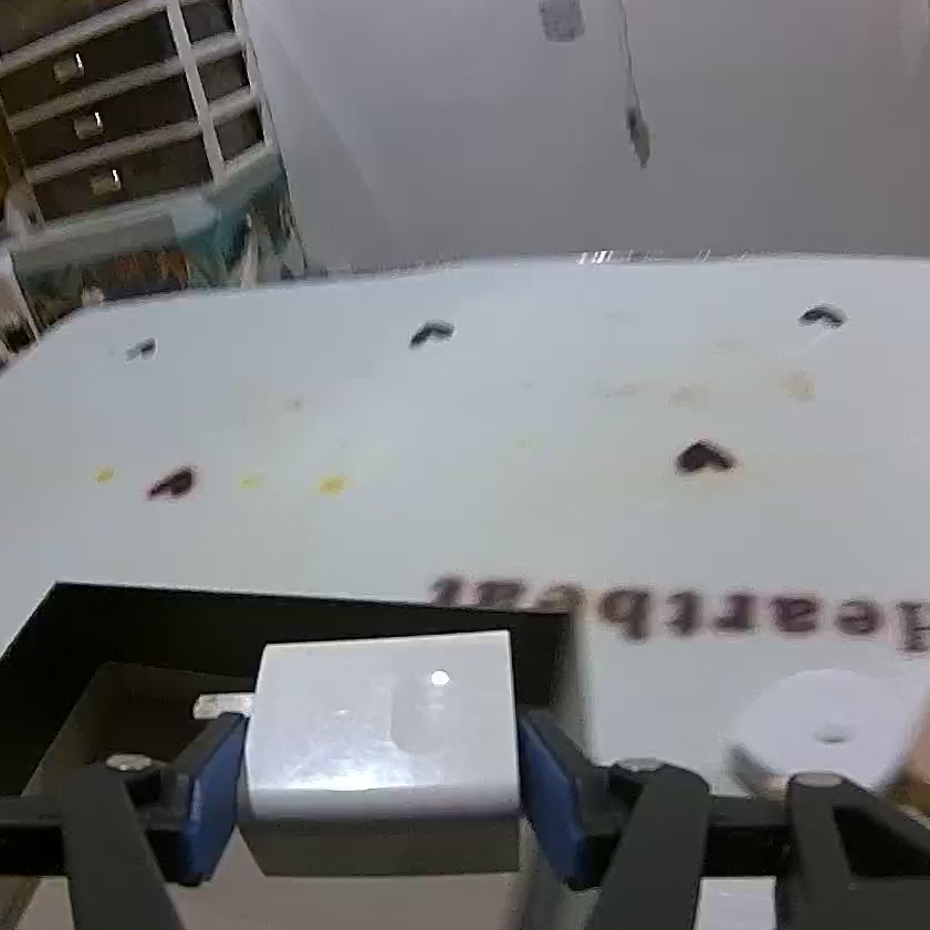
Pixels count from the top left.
Edge to edge, the white charger block at (394,728) spans 4.0 cm.
